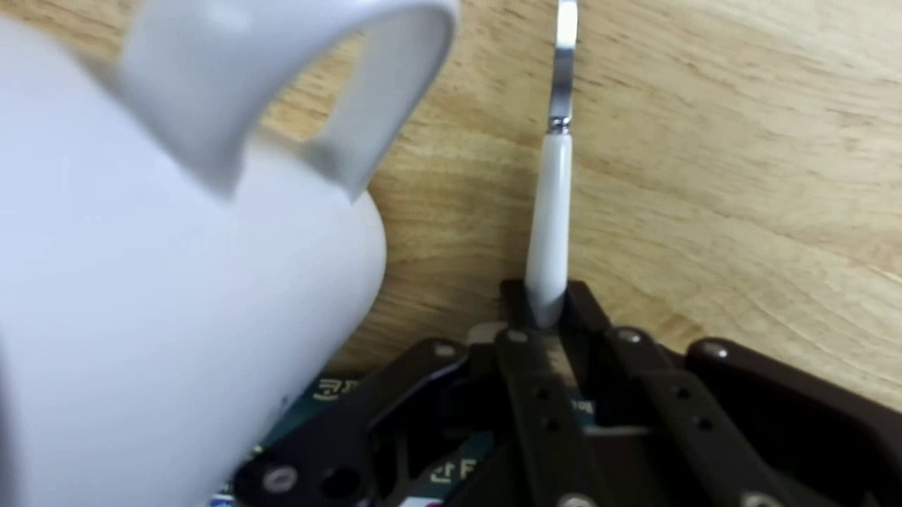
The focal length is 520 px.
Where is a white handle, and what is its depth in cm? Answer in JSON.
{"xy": [550, 238], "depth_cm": 15.5}
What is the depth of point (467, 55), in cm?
15.2
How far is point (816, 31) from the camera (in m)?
0.147
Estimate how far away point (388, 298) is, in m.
0.175
